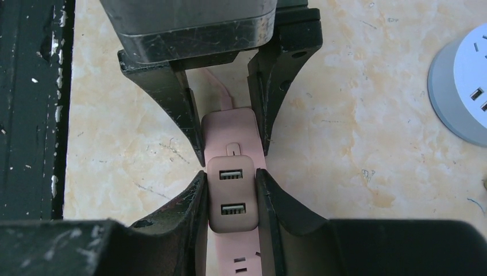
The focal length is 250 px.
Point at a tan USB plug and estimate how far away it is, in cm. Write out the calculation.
Position in the image: (234, 215)
Edge pixels: (229, 155), (234, 232)
Size in pixels = sqrt((234 - 229)^2 + (232 - 155)^2) = 77 px
Actual size: about 3.9 cm
Distance from the camera = focal length * actual size / size in pixels = 250 * 3.9 / 77 = 12.7 cm
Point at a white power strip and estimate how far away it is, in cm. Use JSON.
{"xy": [457, 77], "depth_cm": 20.4}
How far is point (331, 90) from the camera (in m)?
0.23
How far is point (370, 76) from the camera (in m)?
0.23
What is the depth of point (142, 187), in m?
0.21
